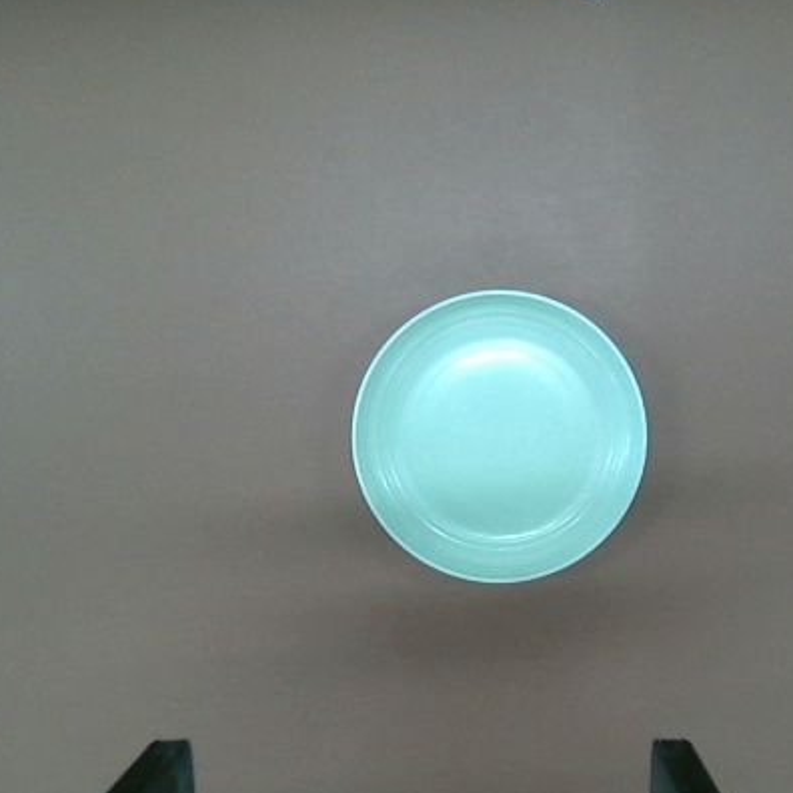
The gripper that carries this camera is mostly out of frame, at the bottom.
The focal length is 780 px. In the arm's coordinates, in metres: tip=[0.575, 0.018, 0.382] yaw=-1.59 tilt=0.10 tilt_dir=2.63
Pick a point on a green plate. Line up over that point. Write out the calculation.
Green plate: at (499, 433)
Going straight down, the gripper lands at: (483, 457)
Error right in the image ≈ 0.011 m
Error up in the image ≈ 0.016 m
Image right, in the arm's axes = (cos(yaw), sin(yaw)) = (cos(-1.59), sin(-1.59)) = (-0.019, -1.000)
Image up, in the arm's axes = (-sin(yaw), cos(yaw)) = (1.000, -0.019)
Move = error right · image right + error up · image up = 0.011 · (-0.019, -1.000) + 0.016 · (1.000, -0.019) = (0.016, -0.011) m
New position = tip + move = (0.575, 0.018) + (0.016, -0.011) = (0.591, 0.007) m
Length of the move = √(0.016² + (-0.011)²) = 0.019 m
Lined up already (within 0.02 m)? 0.019 < 0.02, so yes
